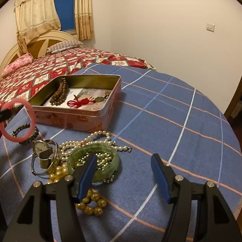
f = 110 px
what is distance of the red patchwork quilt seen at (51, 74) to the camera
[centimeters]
Roughly 44.2 cm

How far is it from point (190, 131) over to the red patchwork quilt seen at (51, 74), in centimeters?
Roughly 58.7 cm

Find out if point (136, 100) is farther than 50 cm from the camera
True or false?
False

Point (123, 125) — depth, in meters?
Roughly 0.207 m

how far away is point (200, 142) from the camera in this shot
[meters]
Roughly 0.170 m

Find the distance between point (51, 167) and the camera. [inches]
Roughly 4.9 in

